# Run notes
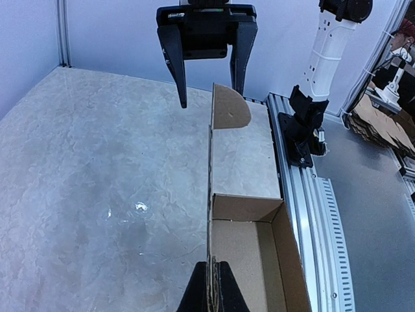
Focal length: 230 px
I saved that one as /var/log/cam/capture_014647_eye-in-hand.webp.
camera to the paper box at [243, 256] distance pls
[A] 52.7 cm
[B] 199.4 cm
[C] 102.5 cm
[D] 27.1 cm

D

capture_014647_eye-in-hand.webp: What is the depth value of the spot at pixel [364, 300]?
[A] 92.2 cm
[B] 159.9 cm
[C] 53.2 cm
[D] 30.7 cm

D

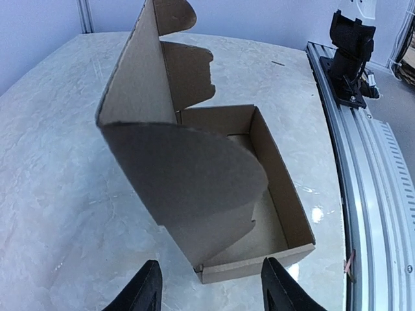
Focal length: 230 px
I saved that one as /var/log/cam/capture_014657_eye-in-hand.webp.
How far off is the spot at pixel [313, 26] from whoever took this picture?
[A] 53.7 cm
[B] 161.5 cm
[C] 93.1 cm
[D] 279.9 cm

A

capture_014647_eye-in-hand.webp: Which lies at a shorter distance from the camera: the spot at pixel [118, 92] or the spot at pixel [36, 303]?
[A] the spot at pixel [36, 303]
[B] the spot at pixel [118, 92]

A

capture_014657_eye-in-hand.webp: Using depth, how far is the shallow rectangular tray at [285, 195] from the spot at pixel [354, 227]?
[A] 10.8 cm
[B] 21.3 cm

A

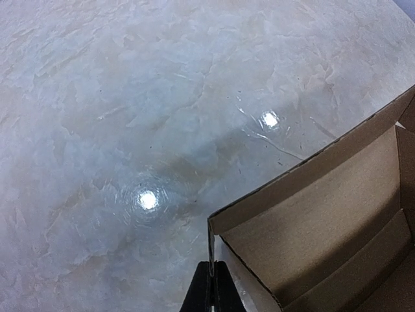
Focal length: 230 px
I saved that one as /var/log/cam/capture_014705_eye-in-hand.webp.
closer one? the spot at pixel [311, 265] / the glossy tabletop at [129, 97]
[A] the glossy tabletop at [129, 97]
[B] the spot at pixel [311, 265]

B

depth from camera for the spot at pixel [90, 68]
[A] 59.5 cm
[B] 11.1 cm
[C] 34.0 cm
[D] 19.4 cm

D

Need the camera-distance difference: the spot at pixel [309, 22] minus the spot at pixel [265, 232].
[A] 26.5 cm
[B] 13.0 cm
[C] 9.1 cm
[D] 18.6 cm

C

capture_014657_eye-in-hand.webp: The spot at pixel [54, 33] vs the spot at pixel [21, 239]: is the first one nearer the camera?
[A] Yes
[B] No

B

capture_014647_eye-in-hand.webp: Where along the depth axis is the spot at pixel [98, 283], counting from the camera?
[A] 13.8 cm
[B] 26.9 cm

B

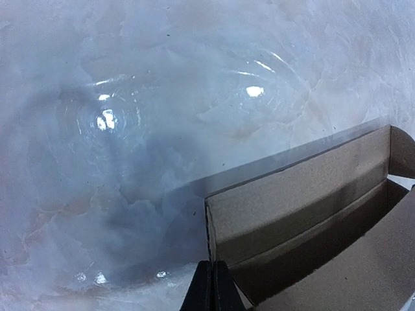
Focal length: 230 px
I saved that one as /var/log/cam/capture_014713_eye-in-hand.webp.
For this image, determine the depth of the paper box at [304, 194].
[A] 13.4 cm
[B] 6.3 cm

A

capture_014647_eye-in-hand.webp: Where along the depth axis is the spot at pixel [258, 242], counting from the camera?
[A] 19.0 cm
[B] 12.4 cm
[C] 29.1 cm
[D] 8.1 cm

C

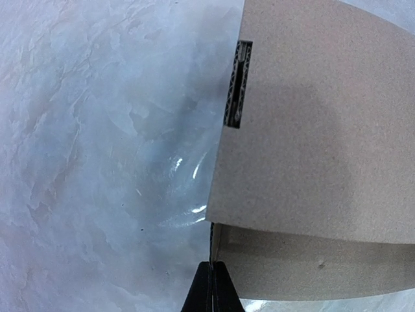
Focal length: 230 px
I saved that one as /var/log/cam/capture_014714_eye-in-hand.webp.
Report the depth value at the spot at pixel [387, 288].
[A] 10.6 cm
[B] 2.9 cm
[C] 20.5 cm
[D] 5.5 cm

A

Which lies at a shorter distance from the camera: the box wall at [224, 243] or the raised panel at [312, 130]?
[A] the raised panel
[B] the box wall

A

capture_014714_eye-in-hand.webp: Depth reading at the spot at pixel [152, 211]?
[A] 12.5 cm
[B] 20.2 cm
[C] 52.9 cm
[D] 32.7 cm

A

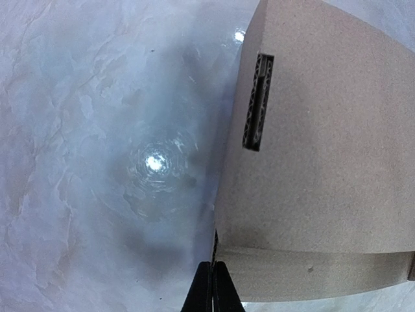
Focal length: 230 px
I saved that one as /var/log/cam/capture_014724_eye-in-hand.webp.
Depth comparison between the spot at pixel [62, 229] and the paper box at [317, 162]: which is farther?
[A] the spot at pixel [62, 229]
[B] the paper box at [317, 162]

A

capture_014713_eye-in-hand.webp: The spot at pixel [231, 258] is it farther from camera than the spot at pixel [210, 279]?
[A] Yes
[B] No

A

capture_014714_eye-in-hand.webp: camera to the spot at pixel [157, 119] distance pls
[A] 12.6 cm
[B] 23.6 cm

A

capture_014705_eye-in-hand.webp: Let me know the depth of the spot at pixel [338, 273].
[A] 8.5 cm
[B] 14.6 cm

B

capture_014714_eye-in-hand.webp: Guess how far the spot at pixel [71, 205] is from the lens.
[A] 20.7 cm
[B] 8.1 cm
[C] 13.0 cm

C

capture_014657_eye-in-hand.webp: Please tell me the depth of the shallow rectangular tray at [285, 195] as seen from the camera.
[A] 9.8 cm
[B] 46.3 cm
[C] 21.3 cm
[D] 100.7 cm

C

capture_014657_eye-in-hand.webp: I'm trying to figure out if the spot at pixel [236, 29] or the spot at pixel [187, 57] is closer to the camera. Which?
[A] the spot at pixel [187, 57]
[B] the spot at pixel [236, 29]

A

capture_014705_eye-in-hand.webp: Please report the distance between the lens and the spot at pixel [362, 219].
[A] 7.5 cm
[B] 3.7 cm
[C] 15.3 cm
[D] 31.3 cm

C

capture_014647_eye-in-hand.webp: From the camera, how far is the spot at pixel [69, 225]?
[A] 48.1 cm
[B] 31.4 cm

B

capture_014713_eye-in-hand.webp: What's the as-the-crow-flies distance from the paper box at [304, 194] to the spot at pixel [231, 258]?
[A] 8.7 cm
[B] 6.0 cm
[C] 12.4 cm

B

